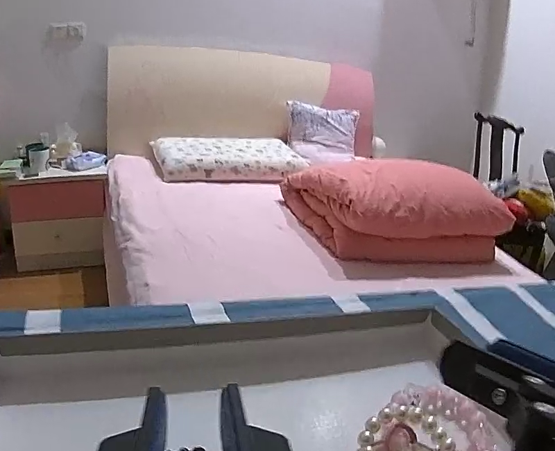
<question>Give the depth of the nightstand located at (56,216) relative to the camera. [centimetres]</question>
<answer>Approximately 168.0 centimetres</answer>
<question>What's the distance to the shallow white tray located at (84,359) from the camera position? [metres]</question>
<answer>Approximately 0.226 metres</answer>
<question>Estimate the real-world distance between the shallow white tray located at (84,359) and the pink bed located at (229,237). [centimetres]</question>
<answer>Approximately 102.9 centimetres</answer>
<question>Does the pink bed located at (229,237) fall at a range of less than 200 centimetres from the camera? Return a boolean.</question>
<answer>True</answer>
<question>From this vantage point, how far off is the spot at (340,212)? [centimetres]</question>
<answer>Approximately 125.7 centimetres</answer>
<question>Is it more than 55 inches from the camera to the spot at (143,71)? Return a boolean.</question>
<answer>True</answer>
